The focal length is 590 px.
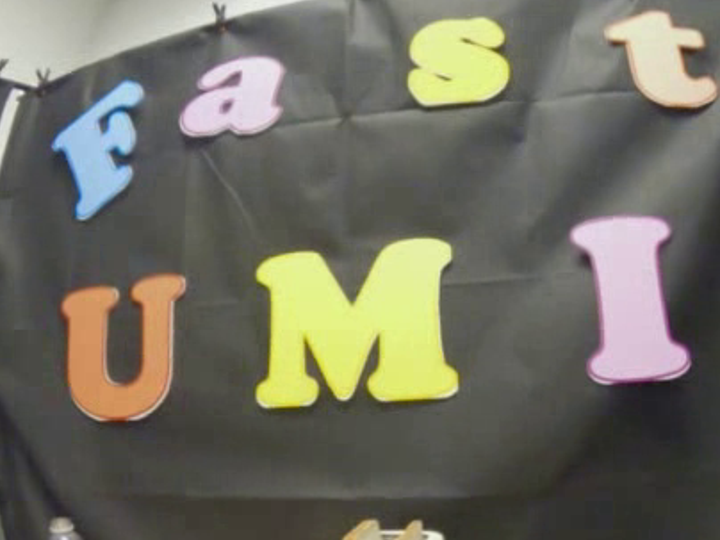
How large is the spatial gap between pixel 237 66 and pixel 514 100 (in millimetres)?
615

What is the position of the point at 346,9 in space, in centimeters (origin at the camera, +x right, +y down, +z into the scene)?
(-6.4, -69.7, 121.6)

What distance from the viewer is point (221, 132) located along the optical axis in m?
1.180

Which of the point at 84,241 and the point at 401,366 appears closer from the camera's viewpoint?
the point at 401,366

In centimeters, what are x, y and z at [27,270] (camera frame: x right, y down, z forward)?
(-78.2, -5.7, 119.3)

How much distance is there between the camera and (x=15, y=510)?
1047 millimetres

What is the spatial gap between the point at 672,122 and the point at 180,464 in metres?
1.147

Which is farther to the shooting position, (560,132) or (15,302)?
(15,302)

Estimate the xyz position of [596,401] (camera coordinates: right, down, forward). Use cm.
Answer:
(36.2, 22.2, 80.6)

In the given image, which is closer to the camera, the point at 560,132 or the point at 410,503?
the point at 410,503

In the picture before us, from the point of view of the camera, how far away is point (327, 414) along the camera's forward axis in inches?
36.97

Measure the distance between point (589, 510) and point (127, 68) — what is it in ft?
5.071

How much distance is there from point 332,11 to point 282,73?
0.221 meters

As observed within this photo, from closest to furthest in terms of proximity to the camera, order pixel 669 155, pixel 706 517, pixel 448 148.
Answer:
pixel 706 517, pixel 669 155, pixel 448 148

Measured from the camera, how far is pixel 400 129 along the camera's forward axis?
42.83 inches

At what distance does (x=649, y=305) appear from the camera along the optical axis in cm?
82.4

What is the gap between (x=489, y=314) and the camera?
0.918m

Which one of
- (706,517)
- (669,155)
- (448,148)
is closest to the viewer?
(706,517)

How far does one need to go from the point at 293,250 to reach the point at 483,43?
2.021ft

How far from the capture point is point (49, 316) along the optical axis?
114.6cm

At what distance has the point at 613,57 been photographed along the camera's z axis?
101.0 centimetres

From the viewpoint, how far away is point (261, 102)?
118.2 cm

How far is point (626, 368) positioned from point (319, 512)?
1.884ft
